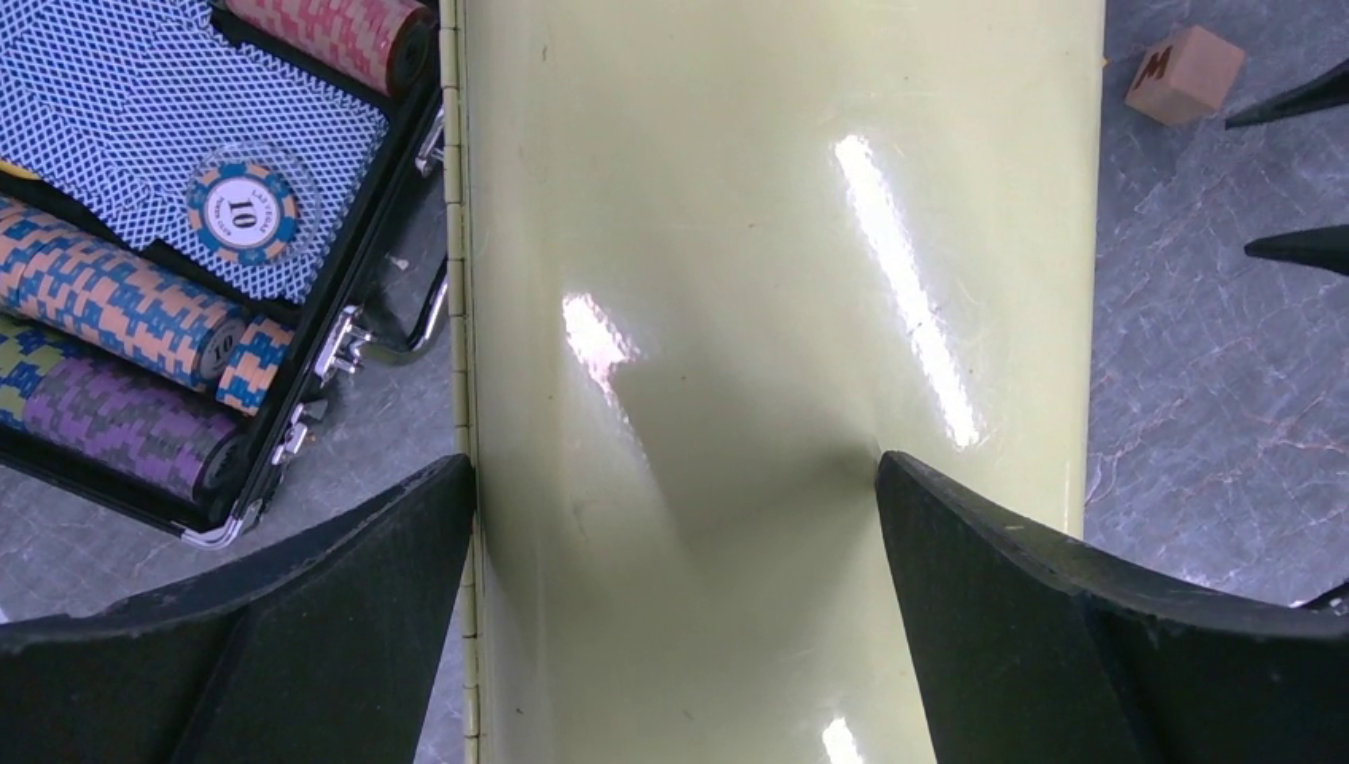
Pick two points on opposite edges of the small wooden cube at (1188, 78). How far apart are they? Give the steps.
Physical span ≈ 4.0 cm
Edges: (1146, 56), (1223, 97)
Span in the image = √((1223 − 1146)² + (97 − 56)²) = 87 px
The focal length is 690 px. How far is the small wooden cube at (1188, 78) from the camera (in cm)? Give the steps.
Depth = focal length × physical span / span in the image = 690 × 4.0 / 87 = 31.7 cm
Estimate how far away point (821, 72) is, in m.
0.141
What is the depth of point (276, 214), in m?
0.271
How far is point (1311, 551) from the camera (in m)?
0.381
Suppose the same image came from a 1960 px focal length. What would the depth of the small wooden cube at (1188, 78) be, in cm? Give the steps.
Depth = focal length × physical span / span in the image = 1960 × 4.0 / 87 = 90.1 cm
